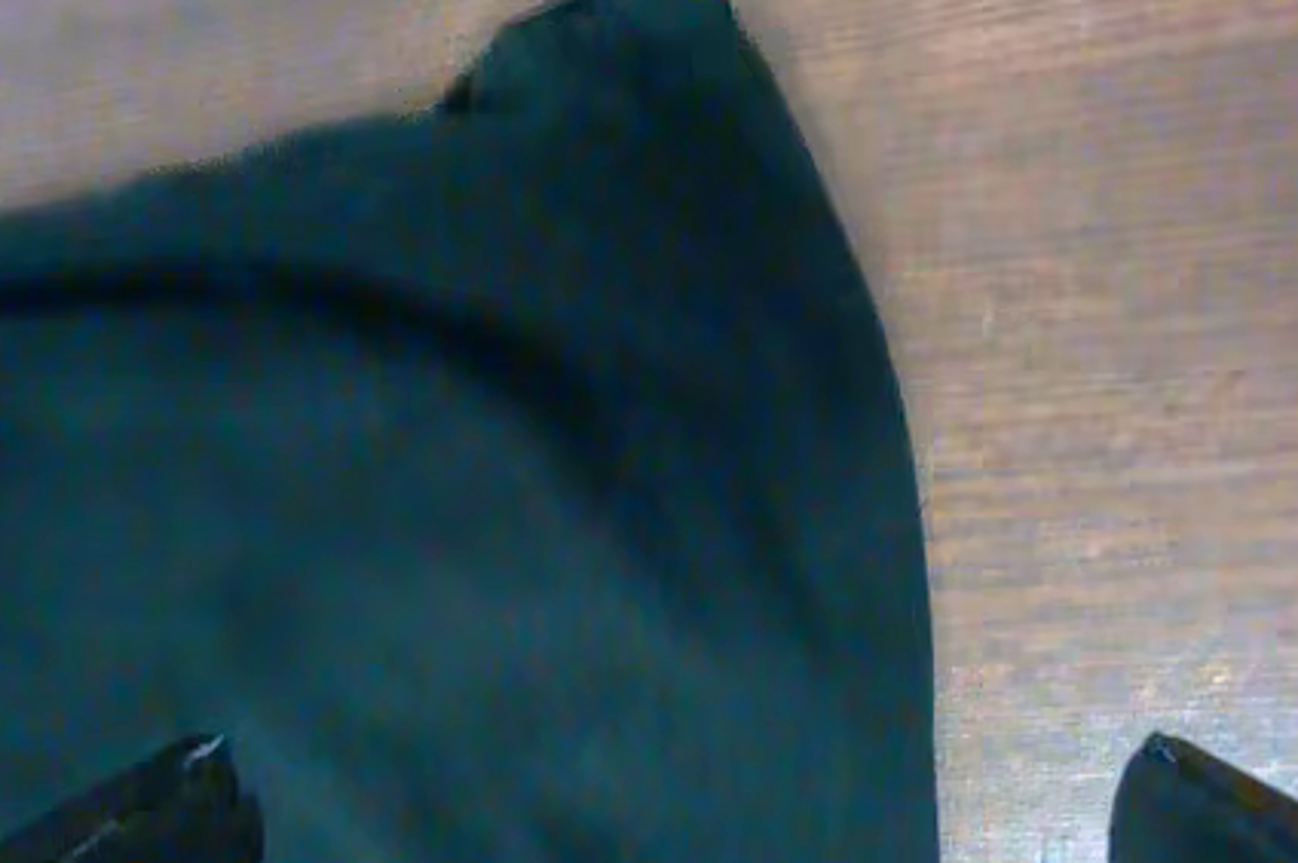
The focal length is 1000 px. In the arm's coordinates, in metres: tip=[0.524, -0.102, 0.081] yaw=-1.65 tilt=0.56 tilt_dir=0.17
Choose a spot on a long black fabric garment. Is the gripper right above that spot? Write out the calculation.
Long black fabric garment: at (353, 448)
Spot straight below the gripper: (754, 677)
Error right in the picture ≈ -0.079 m
Error up in the picture ≈ 0.042 m
Picture right, in the arm's axes = (cos(yaw), sin(yaw)) = (cos(-1.65), sin(-1.65)) = (-0.079, -0.997)
Picture up, in the arm's axes = (-sin(yaw), cos(yaw)) = (0.997, -0.079)
Move = error right * picture right + error up * picture up = -0.079 * (-0.079, -0.997) + 0.042 * (0.997, -0.079) = (0.048, 0.075) m
Goal = tip + move = (0.524, -0.102) + (0.048, 0.075) = (0.572, -0.027) m
Distance to move = sqrt(0.048^2 + 0.075^2) = 0.089 m
Lined up (within 0.02 m)? 0.089 >= 0.02, so no
